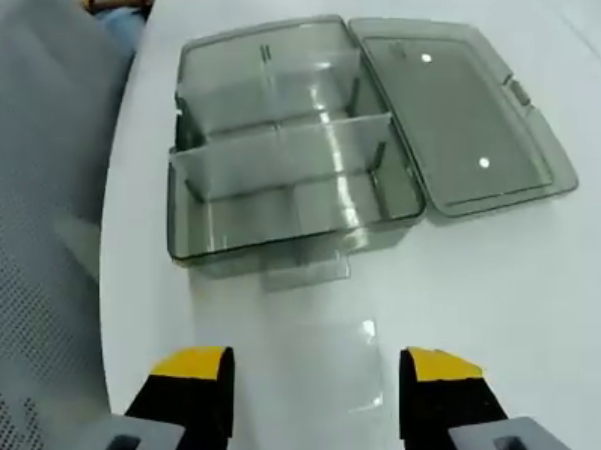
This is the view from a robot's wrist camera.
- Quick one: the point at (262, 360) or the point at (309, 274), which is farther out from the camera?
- the point at (262, 360)
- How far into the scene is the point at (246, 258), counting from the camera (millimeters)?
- 131 millimetres
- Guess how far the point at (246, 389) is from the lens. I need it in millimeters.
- 147 millimetres
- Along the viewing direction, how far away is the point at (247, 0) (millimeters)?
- 287 millimetres
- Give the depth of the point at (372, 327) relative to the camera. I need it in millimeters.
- 155 millimetres
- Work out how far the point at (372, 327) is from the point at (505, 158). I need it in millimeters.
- 126 millimetres
